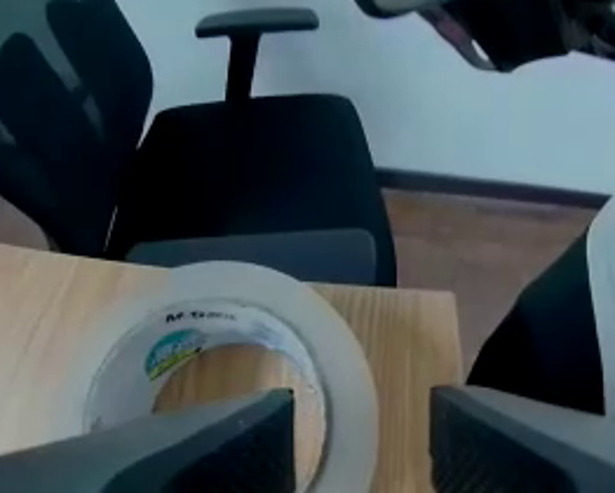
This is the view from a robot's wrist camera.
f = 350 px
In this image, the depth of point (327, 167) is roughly 26.2 in.
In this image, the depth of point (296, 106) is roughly 29.6 in.
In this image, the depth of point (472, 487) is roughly 2.9 in.
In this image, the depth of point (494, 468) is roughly 2.5 in.
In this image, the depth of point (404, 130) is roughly 38.7 in.
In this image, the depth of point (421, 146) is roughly 40.3 in.
